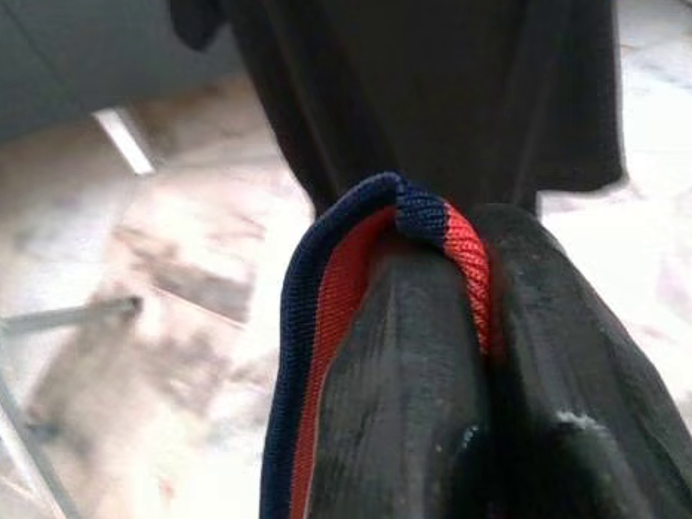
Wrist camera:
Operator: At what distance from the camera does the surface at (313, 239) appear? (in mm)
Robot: Roughly 89 millimeters from the viewpoint.
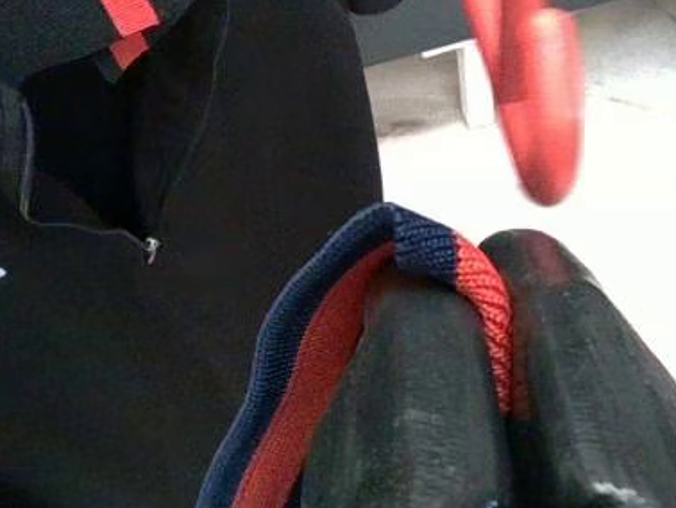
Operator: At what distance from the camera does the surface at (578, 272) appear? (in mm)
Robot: Roughly 78 millimeters from the viewpoint.
